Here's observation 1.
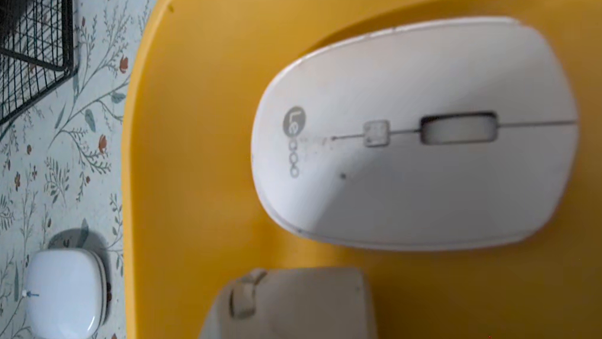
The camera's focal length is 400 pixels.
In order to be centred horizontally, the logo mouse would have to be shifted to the left.
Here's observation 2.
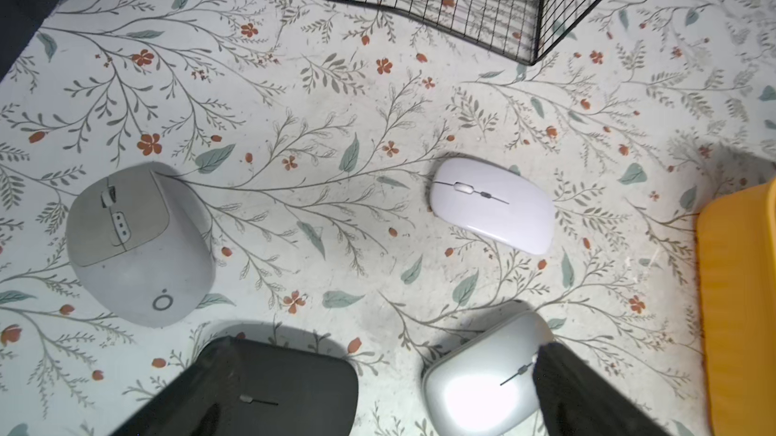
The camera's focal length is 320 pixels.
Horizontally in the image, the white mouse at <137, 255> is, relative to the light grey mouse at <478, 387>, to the left.
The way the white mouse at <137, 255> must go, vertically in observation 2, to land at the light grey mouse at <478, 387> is down.
